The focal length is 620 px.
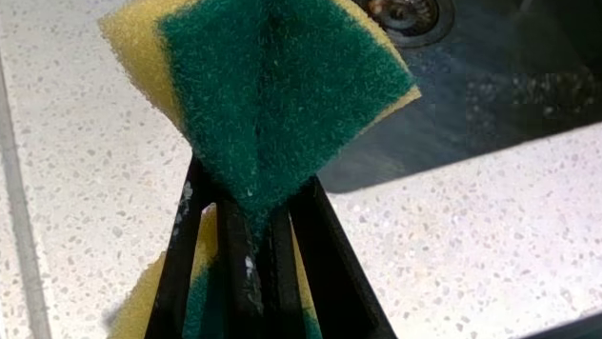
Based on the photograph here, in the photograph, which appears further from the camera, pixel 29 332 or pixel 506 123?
pixel 506 123

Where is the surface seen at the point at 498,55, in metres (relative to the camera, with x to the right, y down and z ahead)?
(0.207, -0.123, 0.722)

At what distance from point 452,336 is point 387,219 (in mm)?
67

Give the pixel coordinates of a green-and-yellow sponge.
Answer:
(269, 69)

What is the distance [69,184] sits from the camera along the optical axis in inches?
13.05

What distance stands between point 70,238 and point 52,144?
0.062 m

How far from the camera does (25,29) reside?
0.382 m

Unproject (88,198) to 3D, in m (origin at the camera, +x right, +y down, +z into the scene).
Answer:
(-0.117, 0.016, 0.329)

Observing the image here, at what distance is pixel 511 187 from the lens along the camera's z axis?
364 mm

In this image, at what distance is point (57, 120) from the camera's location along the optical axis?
35.0 centimetres

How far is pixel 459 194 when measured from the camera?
0.358 metres

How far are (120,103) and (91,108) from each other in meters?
0.017

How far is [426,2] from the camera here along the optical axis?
744mm

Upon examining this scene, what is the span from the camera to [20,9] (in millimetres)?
389

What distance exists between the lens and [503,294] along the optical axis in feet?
1.096

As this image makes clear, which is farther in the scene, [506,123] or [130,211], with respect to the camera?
[506,123]

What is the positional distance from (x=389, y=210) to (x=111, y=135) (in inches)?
6.34

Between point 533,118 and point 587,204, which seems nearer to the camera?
point 587,204
